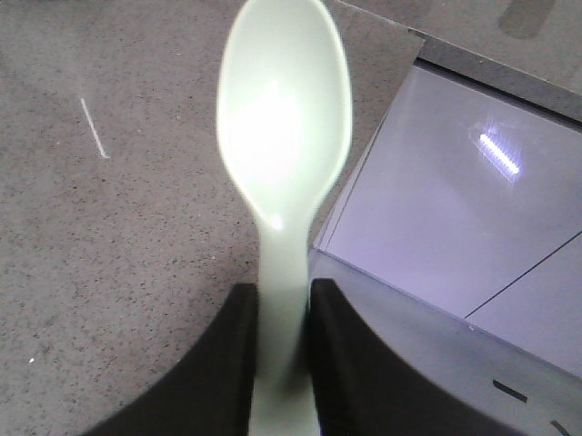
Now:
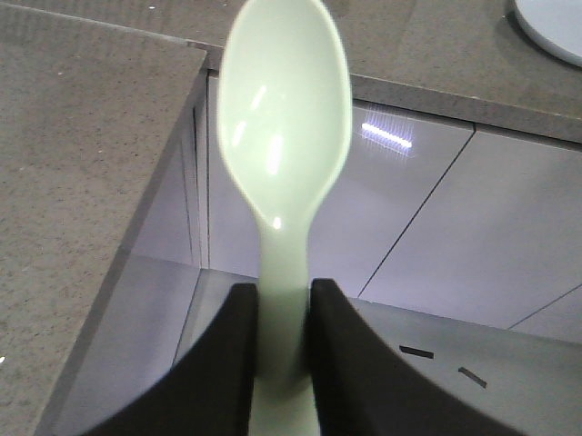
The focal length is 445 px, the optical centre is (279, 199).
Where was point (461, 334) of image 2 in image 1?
[561, 388]
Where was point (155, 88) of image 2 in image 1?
[379, 62]
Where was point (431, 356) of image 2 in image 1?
[524, 400]
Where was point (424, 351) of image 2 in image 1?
[518, 392]
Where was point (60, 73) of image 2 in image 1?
hidden
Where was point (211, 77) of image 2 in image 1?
[414, 66]
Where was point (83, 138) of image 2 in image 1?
hidden
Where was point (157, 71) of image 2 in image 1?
[382, 48]
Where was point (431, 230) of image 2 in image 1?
[577, 264]
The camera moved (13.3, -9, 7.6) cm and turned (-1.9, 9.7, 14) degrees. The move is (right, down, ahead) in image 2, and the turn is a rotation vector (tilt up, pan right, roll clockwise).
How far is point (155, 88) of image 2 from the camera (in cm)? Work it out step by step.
In image 1: (379, 62)
Lens distortion: small
Without the rotation = (379, 62) rotated by (1.9, -9.7, -14) degrees = (266, 37)
Parallax in x = 266 - 155 = 111 px
Pixels from centre = 266 - 279 = -13 px
Depth = (focal length × move right - pixels from centre × move ahead) / parallax = (445 × 13.3 - (-13) × 7.6) / 111 = (5918.5 - (-98.8)) / 111 = 6017.3 / 111 = 54.2 cm
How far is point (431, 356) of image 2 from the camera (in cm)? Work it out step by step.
In image 1: (524, 400)
Lens distortion: small
Without the rotation = (524, 400) rotated by (1.9, -9.7, -14) degrees = (467, 317)
Parallax in y = 317 - 356 = -39 px
Pixels from centre = 317 - 199 = 118 px
Depth = (focal length × move down - pixels from centre × move ahead) / parallax = (445 × (-9) - 118 × 7.6) / (-39) = (-4005 - 896.8) / (-39) = -4901.8 / (-39) = 125.7 cm
